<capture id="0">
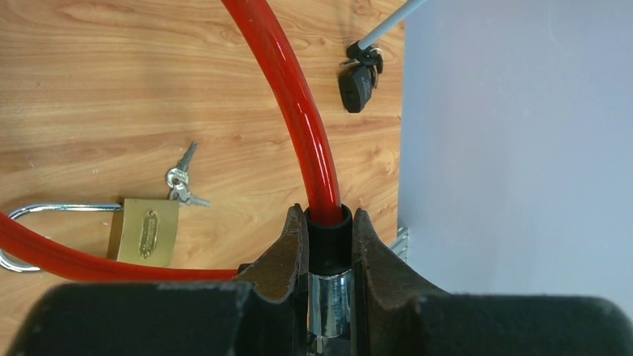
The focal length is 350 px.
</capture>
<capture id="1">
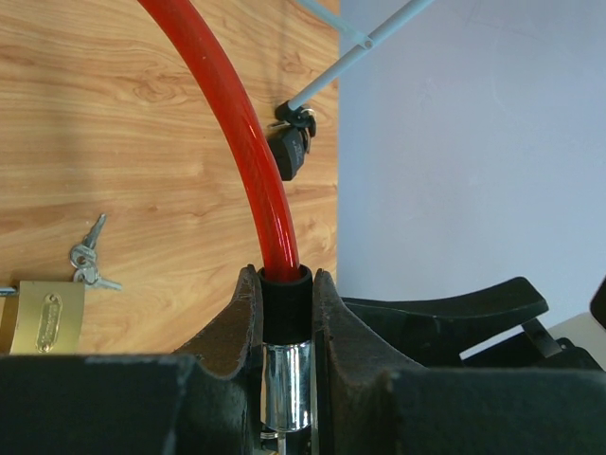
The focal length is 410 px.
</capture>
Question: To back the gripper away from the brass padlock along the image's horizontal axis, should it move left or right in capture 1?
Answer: right

